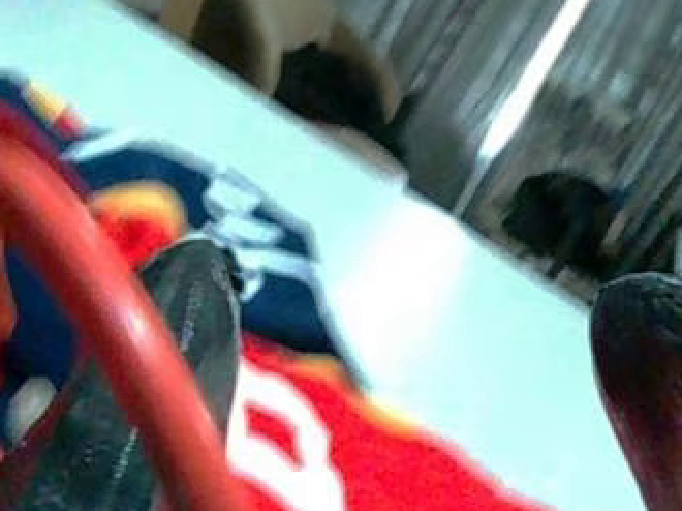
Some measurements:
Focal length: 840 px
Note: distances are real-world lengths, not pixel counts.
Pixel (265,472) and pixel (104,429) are 15.4 cm apart.
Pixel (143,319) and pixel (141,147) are 27.1 cm apart.
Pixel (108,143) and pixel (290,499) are 16.5 cm apart.
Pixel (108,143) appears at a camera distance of 31.6 cm.
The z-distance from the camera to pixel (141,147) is 32.0 cm.
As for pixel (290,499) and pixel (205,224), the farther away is pixel (205,224).
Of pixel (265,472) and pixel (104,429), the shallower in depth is pixel (104,429).
